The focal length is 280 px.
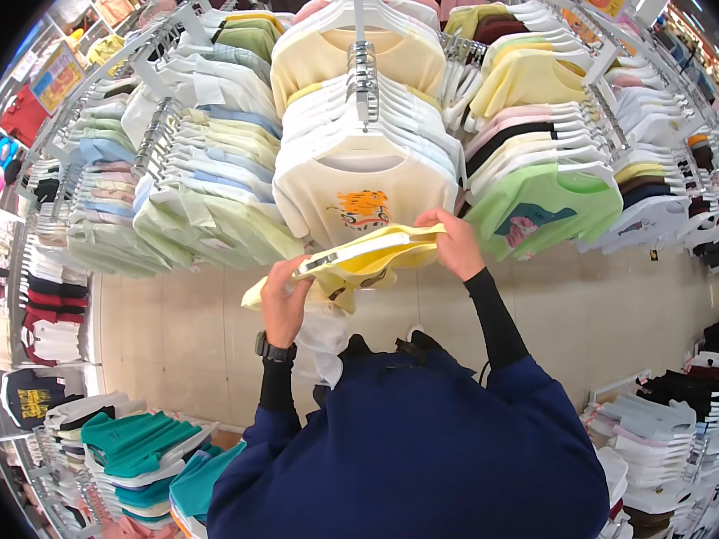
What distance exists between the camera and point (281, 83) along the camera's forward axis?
0.541 meters

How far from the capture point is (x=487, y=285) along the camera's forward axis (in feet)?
1.275

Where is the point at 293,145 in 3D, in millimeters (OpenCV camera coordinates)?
(-149, -275, 555)

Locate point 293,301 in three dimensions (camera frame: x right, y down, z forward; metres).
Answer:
(-0.097, 0.046, 0.393)

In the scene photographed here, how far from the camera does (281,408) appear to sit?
400 millimetres

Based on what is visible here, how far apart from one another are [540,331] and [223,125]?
2.022 meters

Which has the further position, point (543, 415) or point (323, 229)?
point (323, 229)

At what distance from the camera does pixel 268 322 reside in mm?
385

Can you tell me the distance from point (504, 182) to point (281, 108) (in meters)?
0.604

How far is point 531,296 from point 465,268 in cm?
146.0

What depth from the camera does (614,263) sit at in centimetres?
154.8

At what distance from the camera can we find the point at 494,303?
1.280 feet

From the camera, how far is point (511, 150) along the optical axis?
53.2cm

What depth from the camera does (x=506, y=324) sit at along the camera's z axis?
0.387 metres

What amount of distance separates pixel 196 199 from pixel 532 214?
2.949 ft

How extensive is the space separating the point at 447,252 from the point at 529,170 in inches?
13.68

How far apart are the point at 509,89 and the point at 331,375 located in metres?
0.784

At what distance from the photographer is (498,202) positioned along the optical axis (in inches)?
24.09

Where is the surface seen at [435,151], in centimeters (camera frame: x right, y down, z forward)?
(15.5, -24.7, 52.4)
